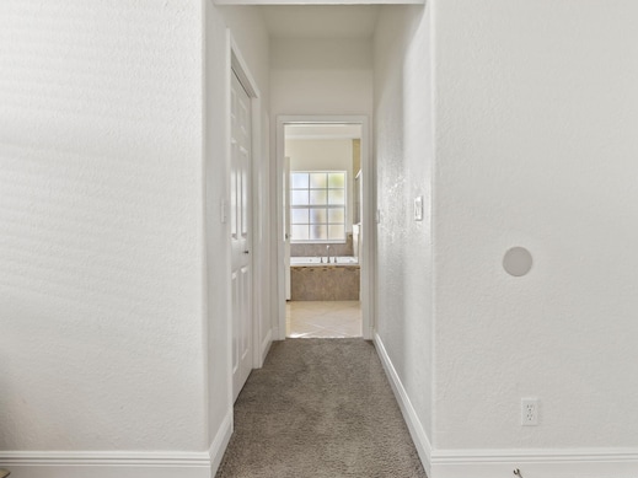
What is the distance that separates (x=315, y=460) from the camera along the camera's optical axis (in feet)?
7.04

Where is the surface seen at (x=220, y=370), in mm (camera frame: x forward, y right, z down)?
(2231, -464, 620)

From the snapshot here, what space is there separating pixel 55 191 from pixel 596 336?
230cm

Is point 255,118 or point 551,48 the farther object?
point 255,118

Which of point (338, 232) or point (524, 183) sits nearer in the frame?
point (524, 183)

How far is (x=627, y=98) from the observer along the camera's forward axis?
6.20ft

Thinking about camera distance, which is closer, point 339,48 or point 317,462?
point 317,462

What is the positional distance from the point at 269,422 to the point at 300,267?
13.4 ft

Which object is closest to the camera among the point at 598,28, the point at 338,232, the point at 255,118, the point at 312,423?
the point at 598,28

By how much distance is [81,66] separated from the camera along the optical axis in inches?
75.7

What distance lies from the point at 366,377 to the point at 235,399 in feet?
3.07

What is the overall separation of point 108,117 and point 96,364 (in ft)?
3.34

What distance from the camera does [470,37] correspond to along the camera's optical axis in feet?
6.16

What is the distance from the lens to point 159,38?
1905mm

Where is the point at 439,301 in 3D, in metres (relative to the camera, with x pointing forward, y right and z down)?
(1.92, 0.49, 0.26)

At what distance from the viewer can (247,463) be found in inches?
83.3

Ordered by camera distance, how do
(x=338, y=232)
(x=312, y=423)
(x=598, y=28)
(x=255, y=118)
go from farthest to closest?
(x=338, y=232), (x=255, y=118), (x=312, y=423), (x=598, y=28)

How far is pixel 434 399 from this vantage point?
1.93m

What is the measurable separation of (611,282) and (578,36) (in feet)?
3.32

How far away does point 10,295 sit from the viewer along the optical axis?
77.2 inches

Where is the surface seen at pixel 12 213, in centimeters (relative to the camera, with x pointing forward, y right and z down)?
(195, -126, -11)

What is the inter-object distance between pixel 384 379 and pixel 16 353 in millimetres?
2189

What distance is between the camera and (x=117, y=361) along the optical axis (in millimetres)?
1960
